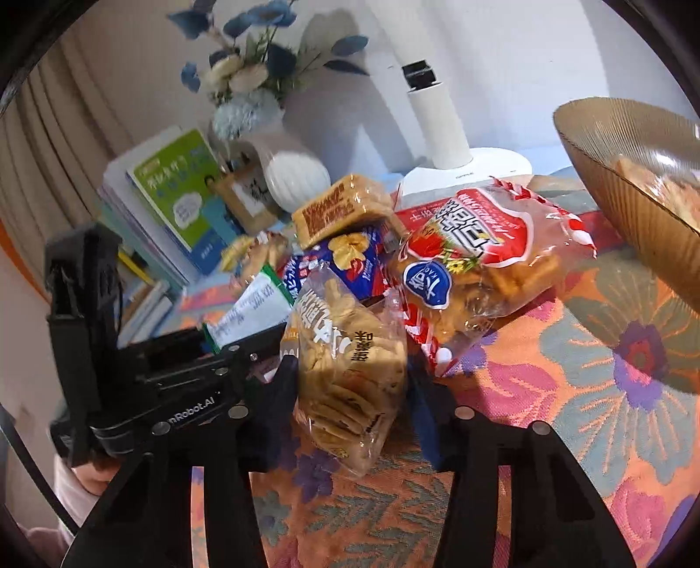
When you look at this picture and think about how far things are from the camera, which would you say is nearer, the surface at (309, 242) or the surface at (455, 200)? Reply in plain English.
When the surface at (309, 242) and the surface at (455, 200) are compared by distance to the camera, the closer is the surface at (455, 200).
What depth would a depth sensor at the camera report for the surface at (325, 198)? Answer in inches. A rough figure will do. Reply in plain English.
The camera is separated from the surface at (325, 198) by 8 inches.
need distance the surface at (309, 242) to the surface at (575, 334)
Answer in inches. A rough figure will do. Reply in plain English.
distance from the surface at (309, 242) to the surface at (575, 334) is roughly 8 inches
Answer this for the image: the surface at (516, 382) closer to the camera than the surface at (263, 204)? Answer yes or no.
Yes
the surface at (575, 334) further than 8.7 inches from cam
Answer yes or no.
No
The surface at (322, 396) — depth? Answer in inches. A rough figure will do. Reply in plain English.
The range from the camera to the surface at (322, 396) is 4 inches.
